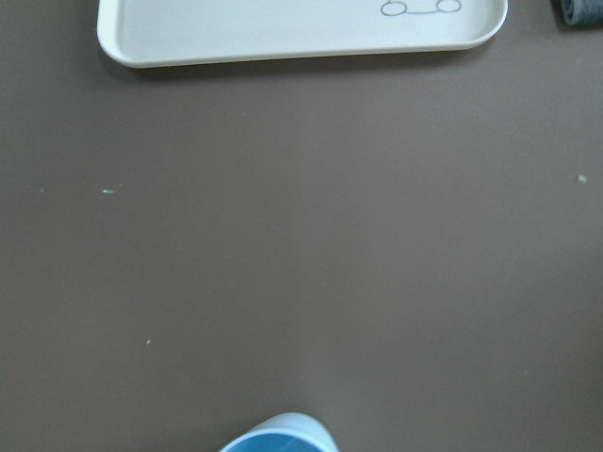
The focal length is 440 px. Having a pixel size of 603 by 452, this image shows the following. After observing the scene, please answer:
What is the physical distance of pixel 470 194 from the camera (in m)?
0.30

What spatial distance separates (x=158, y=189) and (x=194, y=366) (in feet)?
0.42

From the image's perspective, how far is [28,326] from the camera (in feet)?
1.00

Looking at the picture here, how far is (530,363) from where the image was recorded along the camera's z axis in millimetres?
278

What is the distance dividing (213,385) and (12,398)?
0.457 feet

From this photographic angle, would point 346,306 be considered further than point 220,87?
No

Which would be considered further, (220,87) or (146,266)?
(220,87)

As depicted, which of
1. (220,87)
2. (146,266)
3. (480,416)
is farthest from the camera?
(220,87)

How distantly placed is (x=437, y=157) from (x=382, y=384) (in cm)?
15.9

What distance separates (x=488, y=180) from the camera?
303 millimetres

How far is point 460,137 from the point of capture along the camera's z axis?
310 millimetres

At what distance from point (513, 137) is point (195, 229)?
0.769ft

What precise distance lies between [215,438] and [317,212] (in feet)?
0.54

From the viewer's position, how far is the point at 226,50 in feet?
1.09

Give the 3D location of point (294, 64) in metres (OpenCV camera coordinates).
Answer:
(-0.006, -0.121, 0.330)

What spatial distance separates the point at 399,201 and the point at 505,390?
13.9cm

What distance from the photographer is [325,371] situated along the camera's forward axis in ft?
0.94

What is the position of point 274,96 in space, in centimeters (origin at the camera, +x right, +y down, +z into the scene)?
(-2.1, -9.6, 32.6)

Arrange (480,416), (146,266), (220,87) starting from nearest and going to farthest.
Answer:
(480,416)
(146,266)
(220,87)

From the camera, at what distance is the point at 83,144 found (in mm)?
328

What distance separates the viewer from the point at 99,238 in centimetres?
31.3

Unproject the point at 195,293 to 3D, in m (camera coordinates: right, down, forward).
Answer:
(-0.074, 0.047, 0.301)

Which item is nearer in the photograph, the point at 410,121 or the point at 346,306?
the point at 346,306
